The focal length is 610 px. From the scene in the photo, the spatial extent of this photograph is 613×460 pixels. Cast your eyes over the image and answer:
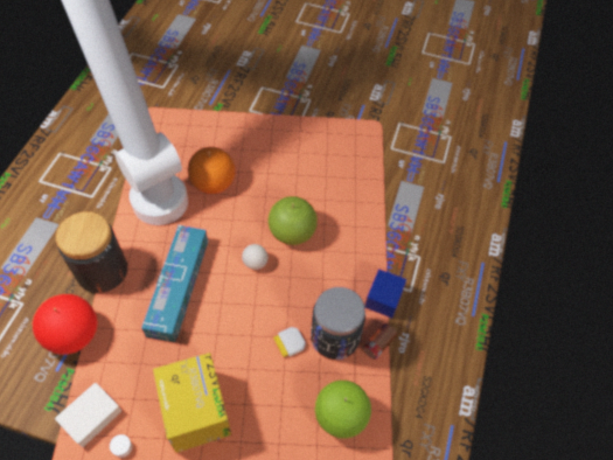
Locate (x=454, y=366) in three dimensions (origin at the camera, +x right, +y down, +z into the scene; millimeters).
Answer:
(216, 198, 881)

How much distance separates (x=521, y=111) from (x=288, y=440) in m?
0.761

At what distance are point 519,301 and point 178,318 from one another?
1400 millimetres

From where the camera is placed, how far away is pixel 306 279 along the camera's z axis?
95.0 cm

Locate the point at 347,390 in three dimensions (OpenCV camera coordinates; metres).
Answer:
(0.053, 0.208, 0.786)

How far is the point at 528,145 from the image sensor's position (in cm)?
233.4

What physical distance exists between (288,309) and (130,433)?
0.278 metres

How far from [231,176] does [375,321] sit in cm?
33.2

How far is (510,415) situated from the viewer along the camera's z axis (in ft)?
5.768

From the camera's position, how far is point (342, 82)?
119.4 cm

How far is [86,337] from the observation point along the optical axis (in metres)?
0.842

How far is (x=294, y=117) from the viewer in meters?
1.137

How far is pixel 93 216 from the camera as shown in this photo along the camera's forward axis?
0.866 meters

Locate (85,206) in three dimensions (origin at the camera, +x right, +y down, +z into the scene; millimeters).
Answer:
(-365, -40, 1014)

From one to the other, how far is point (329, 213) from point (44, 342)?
473 mm

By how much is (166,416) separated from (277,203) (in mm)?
358

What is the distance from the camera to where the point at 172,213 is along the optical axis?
38.53 inches

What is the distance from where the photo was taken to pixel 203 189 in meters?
0.999
